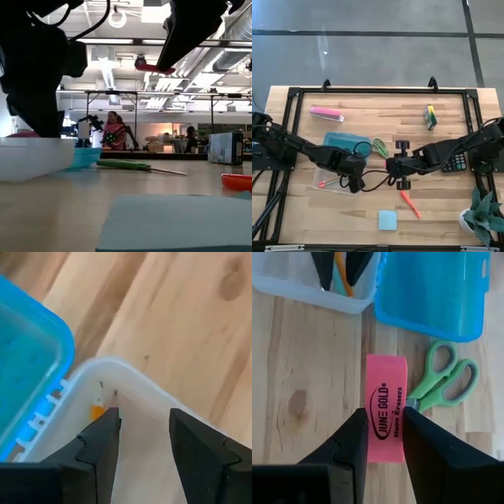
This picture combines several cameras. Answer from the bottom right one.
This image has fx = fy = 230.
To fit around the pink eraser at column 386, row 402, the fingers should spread 1.7 cm.
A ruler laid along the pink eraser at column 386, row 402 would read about 4.7 cm.
